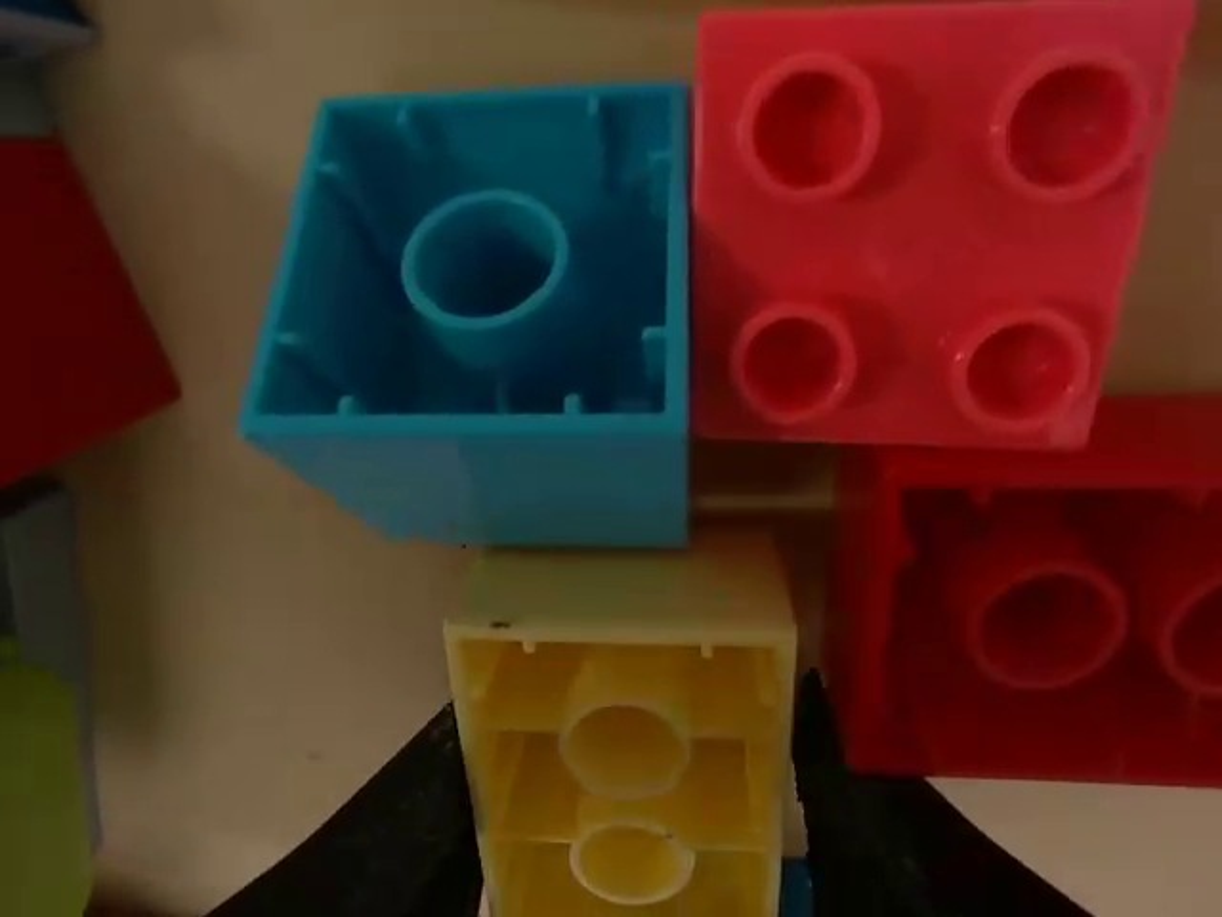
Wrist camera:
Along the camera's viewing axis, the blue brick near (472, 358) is 0.062 m out.
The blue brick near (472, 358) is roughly 0.032 m across.
